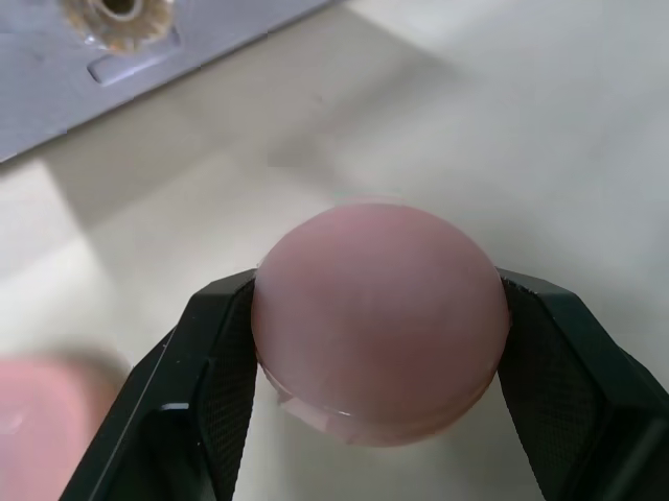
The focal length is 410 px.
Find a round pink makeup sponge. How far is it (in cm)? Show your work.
Pixel: (382, 313)
Edges: (253, 312), (505, 337)
Span in pixels = √((505 - 253)² + (337 - 312)²) = 253 px
Actual span ≈ 5.1 cm
Depth = focal length · actual span / span in pixels = 410 · 5.1 / 253 = 8.3 cm
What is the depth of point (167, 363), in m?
0.064
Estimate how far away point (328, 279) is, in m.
0.085
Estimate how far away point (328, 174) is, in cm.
16.1
